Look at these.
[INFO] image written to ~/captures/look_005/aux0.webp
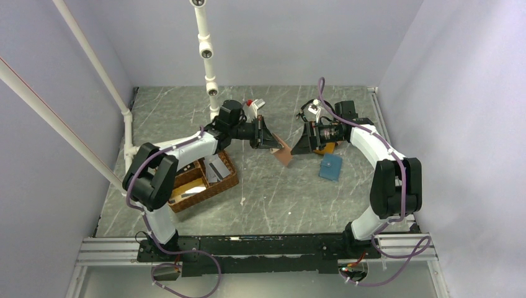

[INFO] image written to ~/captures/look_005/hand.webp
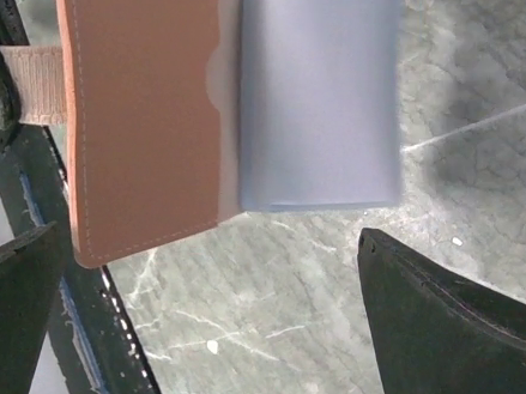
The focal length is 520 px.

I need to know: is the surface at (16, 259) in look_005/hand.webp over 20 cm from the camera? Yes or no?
no

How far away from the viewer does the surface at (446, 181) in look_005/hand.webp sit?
Looking through the camera, the surface at (446, 181) in look_005/hand.webp is about 25.0 cm away.

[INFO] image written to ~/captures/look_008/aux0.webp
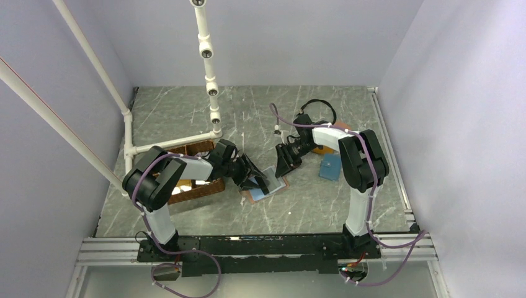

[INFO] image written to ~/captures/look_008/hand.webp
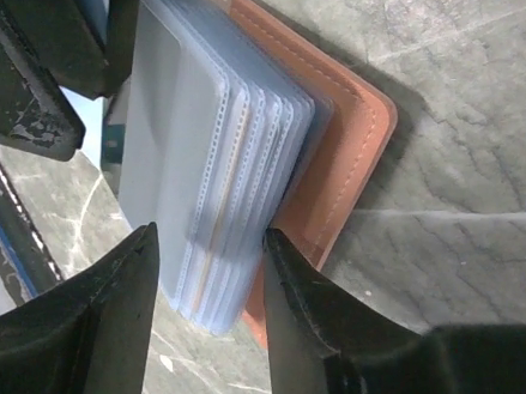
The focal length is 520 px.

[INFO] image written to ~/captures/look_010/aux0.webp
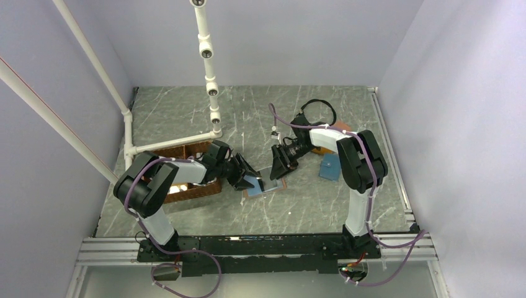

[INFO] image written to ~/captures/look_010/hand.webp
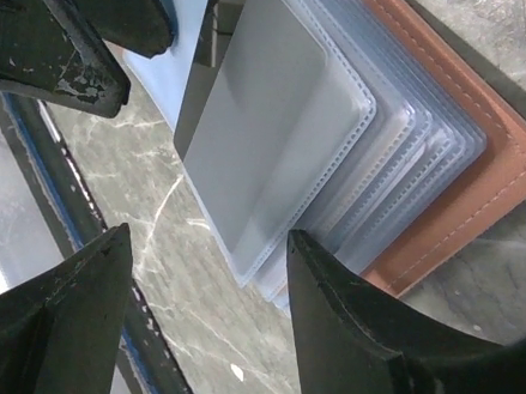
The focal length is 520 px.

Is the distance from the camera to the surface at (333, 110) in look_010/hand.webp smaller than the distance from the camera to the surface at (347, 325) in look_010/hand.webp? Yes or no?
no

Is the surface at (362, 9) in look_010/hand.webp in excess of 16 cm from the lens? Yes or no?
no

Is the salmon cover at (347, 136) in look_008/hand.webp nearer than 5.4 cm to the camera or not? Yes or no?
no

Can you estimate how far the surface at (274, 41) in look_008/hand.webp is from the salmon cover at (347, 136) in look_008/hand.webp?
The Euclidean distance from the salmon cover at (347, 136) in look_008/hand.webp to the surface at (274, 41) in look_008/hand.webp measures 3.2 cm.

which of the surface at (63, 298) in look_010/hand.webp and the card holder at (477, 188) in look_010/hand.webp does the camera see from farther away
As for the surface at (63, 298) in look_010/hand.webp and the card holder at (477, 188) in look_010/hand.webp, the farther away is the card holder at (477, 188) in look_010/hand.webp.

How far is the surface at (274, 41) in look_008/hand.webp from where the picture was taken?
Seen from the camera, the surface at (274, 41) in look_008/hand.webp lies at a depth of 13.5 cm.

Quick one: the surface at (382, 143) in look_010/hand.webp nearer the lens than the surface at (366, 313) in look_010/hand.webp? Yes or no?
no

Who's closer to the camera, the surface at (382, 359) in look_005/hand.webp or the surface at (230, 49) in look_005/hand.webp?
Looking at the surface at (382, 359) in look_005/hand.webp and the surface at (230, 49) in look_005/hand.webp, what sits nearer the lens is the surface at (382, 359) in look_005/hand.webp.

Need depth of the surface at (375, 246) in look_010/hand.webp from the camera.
The surface at (375, 246) in look_010/hand.webp is at a depth of 13.1 cm.

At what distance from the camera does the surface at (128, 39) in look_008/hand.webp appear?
The scene depth at the surface at (128, 39) in look_008/hand.webp is 17.0 cm.

